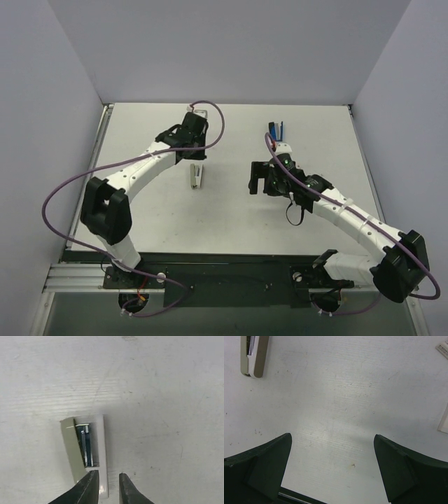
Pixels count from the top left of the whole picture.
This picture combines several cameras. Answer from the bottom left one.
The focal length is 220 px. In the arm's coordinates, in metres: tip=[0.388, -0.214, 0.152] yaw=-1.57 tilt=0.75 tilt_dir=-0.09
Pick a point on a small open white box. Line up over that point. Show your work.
Small open white box: at (88, 449)
Spot straight below the gripper: (104, 452)
Gap right in the picture ~ -0.020 m
Gap up in the picture ~ 0.004 m
Picture right, in the arm's axes = (cos(yaw), sin(yaw)) = (cos(-1.57), sin(-1.57)) = (0.001, -1.000)
Picture up, in the arm's axes = (-sin(yaw), cos(yaw)) = (1.000, 0.001)
Move = gap right * picture right + gap up * picture up = -0.020 * (0.001, -1.000) + 0.004 * (1.000, 0.001) = (0.004, 0.020) m
New position = tip + move = (0.388, -0.214) + (0.004, 0.020) = (0.392, -0.194) m
Distance to move = sqrt(0.004**2 + 0.020**2) = 0.02040 m
Already lined up (within 0.02 m)? 0.02040 >= 0.02, so no
